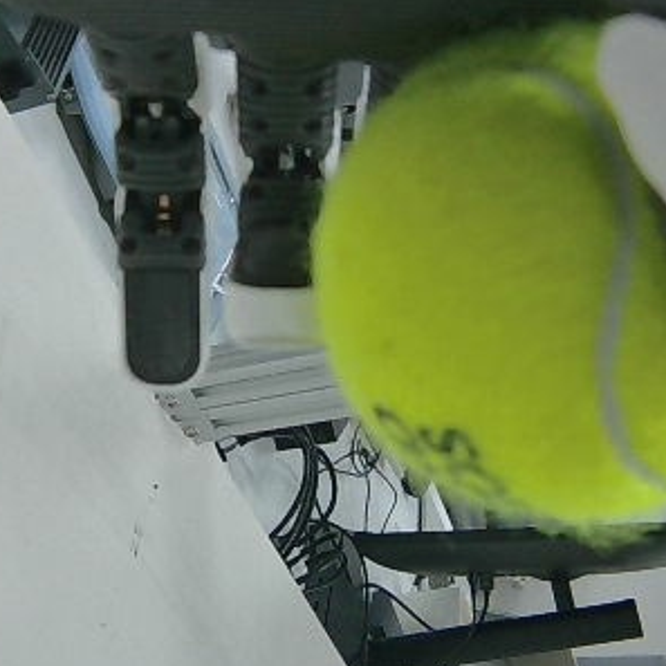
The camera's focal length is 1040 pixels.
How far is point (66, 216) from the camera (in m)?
0.63
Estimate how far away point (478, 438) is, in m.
0.11
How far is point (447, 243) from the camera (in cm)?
10.1
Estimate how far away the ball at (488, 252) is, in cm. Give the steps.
Actual span ~ 5.2 cm
Endpoints: (409, 77), (609, 519)
Span in the image = sqrt((609 - 409)**2 + (519 - 77)**2) = 485 px
Distance from the camera = focal length * actual span / span in the image = 1040 * 5.2 / 485 = 11.2 cm
